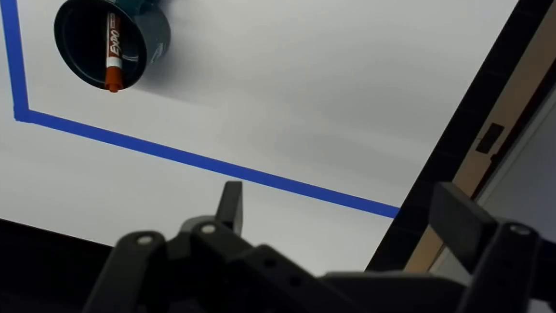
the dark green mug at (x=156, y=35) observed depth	41.3 centimetres.
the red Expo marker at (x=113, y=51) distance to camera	40.0 centimetres.
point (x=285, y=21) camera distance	44.4 centimetres.
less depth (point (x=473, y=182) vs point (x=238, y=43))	Point (x=238, y=43).
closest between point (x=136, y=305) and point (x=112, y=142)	Point (x=136, y=305).
